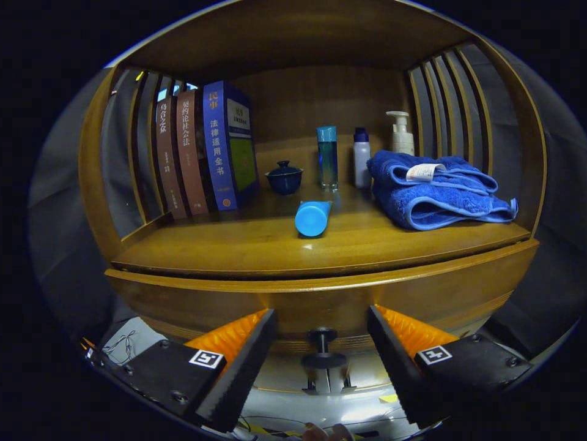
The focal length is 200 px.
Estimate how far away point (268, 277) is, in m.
0.139
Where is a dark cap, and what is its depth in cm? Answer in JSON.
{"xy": [361, 134], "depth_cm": 36.1}
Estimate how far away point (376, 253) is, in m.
0.152
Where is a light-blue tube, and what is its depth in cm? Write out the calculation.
Position in the image: (313, 217)
Opposite edges: (294, 218), (327, 220)
Apparent size = √((327 - 294)² + (220 - 218)²) = 33 px
Real size ≈ 3.1 cm
Distance = focal length · real size / apparent size = 200 · 3.1 / 33 = 18.8 cm
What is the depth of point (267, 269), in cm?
14.1
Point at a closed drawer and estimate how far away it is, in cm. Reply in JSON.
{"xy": [444, 297], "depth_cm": 13.1}
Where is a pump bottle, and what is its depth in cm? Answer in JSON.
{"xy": [400, 132], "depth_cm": 35.2}
